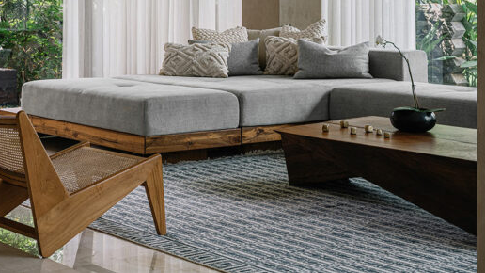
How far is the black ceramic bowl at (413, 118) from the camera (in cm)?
408.6
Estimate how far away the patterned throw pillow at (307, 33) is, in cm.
654.7
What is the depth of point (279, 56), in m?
6.391
